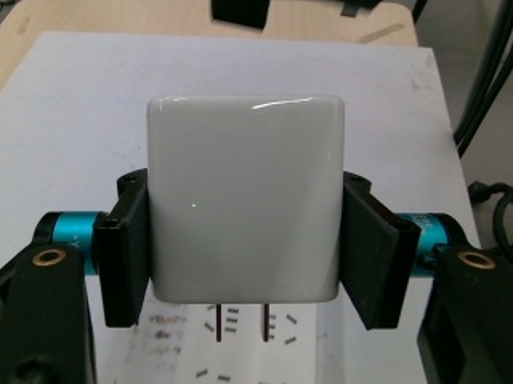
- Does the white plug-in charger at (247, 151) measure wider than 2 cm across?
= yes
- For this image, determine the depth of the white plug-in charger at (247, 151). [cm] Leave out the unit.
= 8.5
